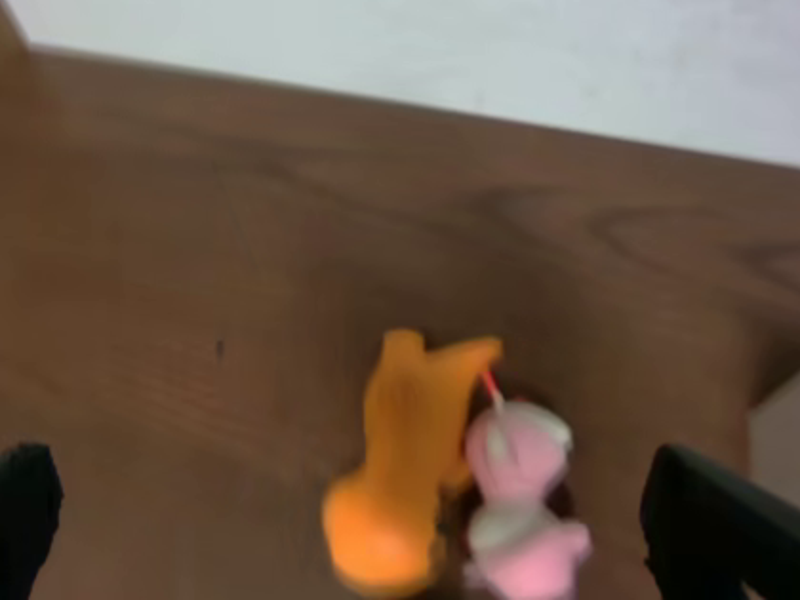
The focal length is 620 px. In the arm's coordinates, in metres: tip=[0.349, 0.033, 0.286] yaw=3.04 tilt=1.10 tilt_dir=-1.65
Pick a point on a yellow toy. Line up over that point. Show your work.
Yellow toy: at (383, 501)
Spot straight below the gripper: below the picture
Offset right in the picture ~ 0.014 m
Offset up in the picture ~ 0.061 m
Picture right, in the arm's axes = (cos(yaw), sin(yaw)) = (cos(3.04), sin(3.04)) = (-0.995, 0.101)
Picture up, in the arm's axes = (-sin(yaw), cos(yaw)) = (-0.101, -0.995)
Move = offset right * picture right + offset up * picture up = 0.014 * (-0.995, 0.101) + 0.061 * (-0.101, -0.995) = (-0.020, -0.059) m
Target = tip + move = (0.349, 0.033) + (-0.020, -0.059) = (0.329, -0.026) m
Length of the move = sqrt((-0.020)**2 + (-0.059)**2) = 0.062 m
Already lined up (within 0.02 m)? 0.062 >= 0.02, so no
